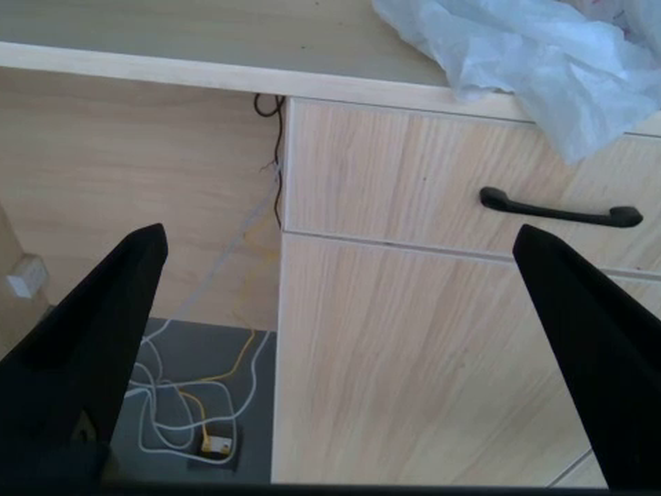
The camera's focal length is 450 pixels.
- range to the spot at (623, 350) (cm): 8.8
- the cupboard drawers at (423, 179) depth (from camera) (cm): 36.7
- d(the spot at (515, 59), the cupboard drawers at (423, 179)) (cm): 11.4
